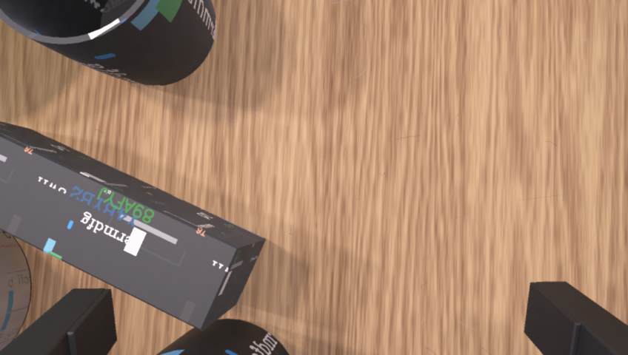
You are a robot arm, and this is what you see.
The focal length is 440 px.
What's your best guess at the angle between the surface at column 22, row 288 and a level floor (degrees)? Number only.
90
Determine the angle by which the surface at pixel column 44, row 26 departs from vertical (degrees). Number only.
1
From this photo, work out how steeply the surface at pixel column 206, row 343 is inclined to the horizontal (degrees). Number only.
90
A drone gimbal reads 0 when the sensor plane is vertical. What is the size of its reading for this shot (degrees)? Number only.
83
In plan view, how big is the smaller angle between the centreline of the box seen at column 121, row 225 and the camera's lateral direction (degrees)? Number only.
24
